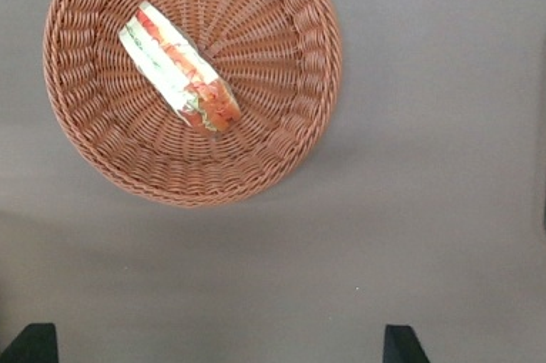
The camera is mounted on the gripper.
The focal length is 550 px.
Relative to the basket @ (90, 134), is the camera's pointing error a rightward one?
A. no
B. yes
B.
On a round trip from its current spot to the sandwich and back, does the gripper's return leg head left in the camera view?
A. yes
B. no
B.
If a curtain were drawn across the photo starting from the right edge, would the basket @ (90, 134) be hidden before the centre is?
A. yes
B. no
B.
